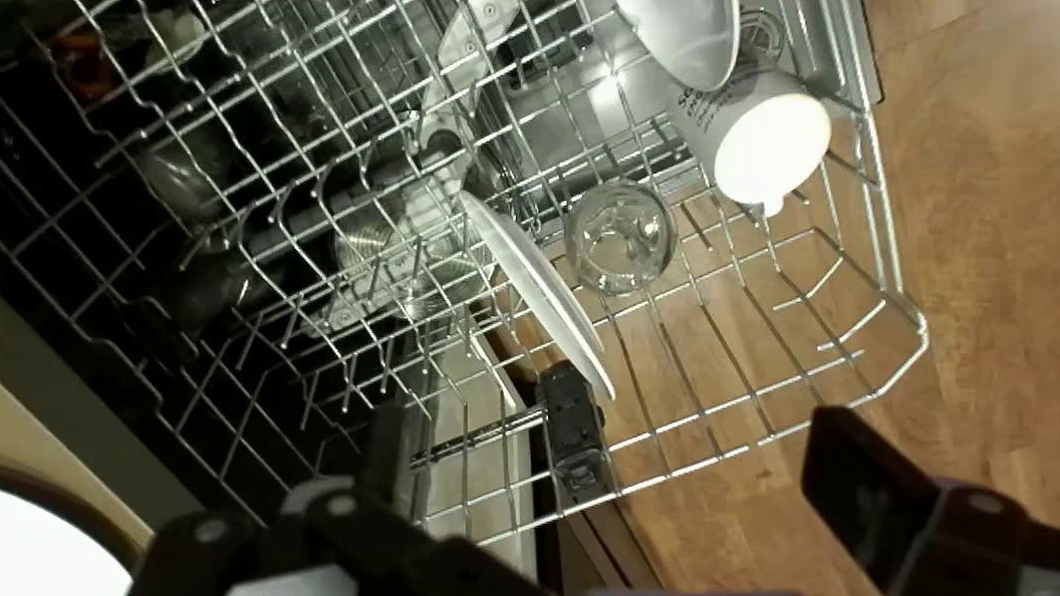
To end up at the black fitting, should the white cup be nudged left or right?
Left

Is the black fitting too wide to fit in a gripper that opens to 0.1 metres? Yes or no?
No

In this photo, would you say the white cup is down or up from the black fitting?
Up

